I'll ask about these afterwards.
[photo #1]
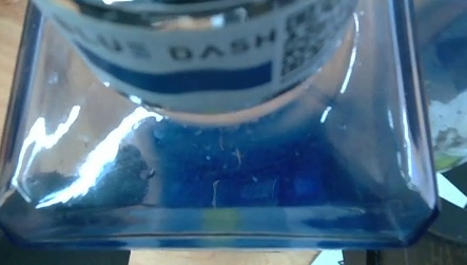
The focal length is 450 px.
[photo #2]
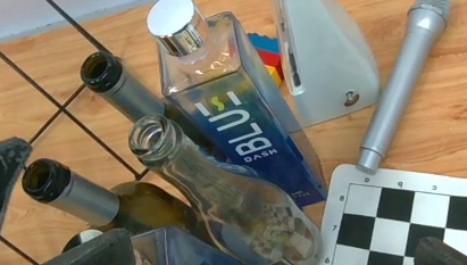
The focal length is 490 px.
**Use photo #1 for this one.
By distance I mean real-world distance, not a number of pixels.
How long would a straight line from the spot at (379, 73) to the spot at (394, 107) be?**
I'd say 7 millimetres.

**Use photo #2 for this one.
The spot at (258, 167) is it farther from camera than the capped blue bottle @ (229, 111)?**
yes

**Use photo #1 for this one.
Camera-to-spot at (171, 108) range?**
The camera is 71 millimetres from the spot at (171, 108).

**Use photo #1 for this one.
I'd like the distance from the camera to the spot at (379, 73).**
The camera is 79 millimetres from the spot at (379, 73).

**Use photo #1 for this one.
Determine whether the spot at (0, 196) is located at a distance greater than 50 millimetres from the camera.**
yes

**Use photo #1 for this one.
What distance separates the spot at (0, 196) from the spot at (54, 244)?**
~12 millimetres

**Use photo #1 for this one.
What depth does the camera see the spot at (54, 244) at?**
About 77 millimetres from the camera.

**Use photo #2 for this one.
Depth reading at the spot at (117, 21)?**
Roughly 817 millimetres from the viewpoint.

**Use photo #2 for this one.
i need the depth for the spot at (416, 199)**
Around 510 millimetres.

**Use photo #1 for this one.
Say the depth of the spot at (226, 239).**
The camera is 74 millimetres from the spot at (226, 239).

